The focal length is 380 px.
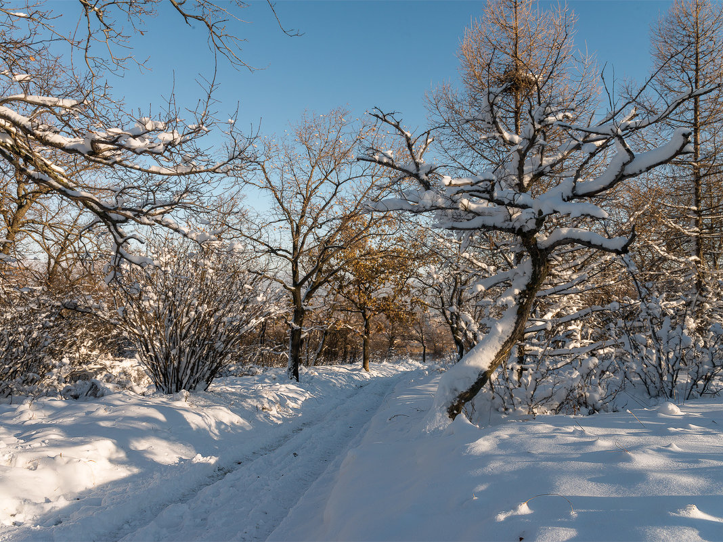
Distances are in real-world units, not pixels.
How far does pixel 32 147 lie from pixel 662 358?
8.60 m

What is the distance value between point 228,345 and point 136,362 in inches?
148

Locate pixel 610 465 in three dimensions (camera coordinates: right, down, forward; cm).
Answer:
(152, 119, 236)

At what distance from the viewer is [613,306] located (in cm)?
521

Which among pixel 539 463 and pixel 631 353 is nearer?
pixel 539 463

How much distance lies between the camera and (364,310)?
1923cm

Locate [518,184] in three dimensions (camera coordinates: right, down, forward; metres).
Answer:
(2.17, -1.20, 5.33)

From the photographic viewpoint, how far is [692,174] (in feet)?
36.7

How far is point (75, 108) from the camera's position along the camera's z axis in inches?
176

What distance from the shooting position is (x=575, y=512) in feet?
6.48

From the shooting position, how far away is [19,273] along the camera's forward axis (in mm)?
9135

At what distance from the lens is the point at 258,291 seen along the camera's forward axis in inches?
348

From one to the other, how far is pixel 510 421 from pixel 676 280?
24.5ft

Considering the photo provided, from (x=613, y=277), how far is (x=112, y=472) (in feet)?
26.7

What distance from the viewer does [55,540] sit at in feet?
9.31

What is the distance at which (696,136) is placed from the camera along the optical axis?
449 inches

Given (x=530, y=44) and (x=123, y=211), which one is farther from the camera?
(x=530, y=44)

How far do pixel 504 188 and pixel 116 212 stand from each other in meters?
4.84

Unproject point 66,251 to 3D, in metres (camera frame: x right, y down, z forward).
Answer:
(-5.59, -0.37, 7.04)

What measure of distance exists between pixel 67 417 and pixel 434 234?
261 inches

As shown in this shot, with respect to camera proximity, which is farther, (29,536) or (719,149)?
(719,149)

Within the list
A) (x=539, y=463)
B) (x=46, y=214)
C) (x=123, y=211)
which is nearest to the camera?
(x=539, y=463)

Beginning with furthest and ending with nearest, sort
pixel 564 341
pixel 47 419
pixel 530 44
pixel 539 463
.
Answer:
pixel 530 44
pixel 564 341
pixel 47 419
pixel 539 463
